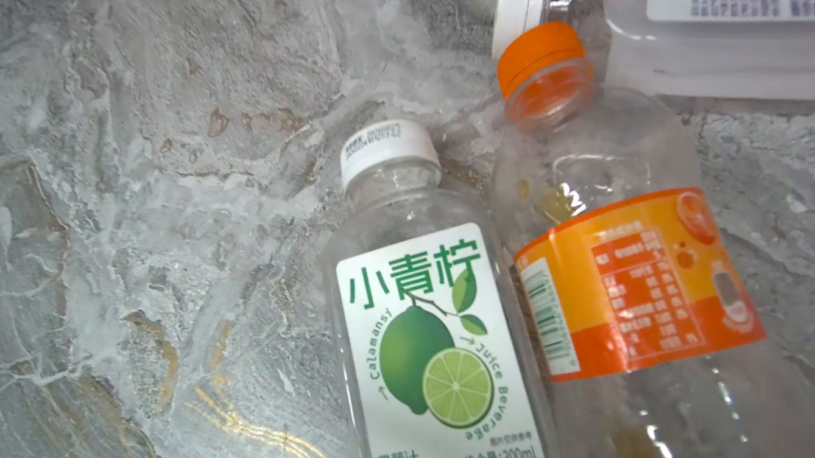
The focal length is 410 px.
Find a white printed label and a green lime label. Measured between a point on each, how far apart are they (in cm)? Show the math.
White printed label: pixel (754, 8), depth ≈ 13.1 cm
Green lime label: pixel (438, 389), depth ≈ 13.2 cm
Difference across the image ≈ 15.3 cm
Depth difference = 13.2 - 13.1 = 0.1 cm
Straight-line distance = √(difference across the image² + depth difference²) = √(15.3² + 0.1²) = 15.3 cm
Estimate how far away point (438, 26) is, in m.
0.206
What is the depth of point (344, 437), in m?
0.177
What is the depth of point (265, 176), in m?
0.213
